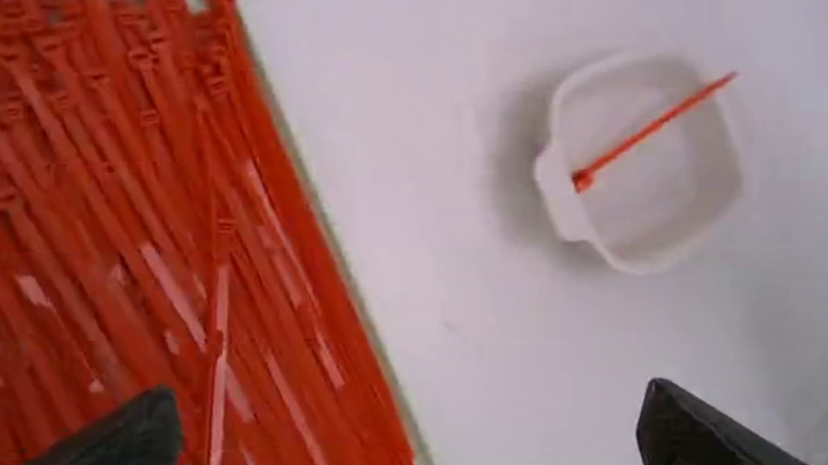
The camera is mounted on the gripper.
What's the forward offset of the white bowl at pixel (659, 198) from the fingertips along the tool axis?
roughly 12.5 inches
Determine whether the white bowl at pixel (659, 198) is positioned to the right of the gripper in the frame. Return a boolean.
true
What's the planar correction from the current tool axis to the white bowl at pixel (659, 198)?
7.9 inches right / 3.9 inches down
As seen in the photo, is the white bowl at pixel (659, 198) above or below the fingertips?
above
